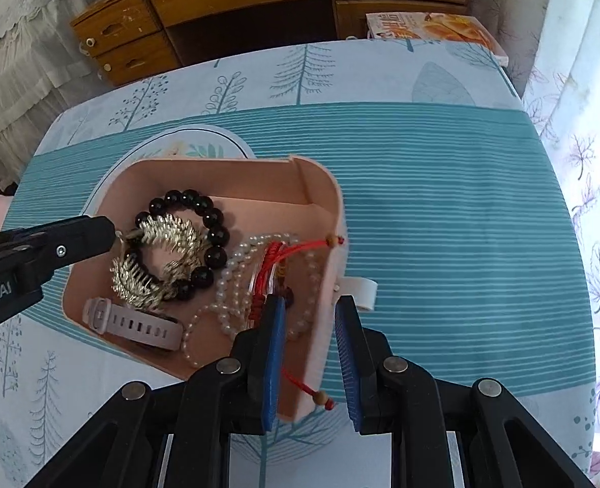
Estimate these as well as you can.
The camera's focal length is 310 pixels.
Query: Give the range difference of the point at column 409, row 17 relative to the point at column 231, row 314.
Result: roughly 29 centimetres
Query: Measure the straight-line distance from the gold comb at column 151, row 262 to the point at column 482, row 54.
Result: roughly 38 centimetres
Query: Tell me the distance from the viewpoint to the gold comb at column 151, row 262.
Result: roughly 21 centimetres
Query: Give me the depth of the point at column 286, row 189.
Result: roughly 20 centimetres
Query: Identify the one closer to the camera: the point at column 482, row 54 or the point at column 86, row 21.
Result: the point at column 482, row 54
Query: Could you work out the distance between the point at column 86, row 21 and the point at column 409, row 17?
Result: roughly 94 centimetres
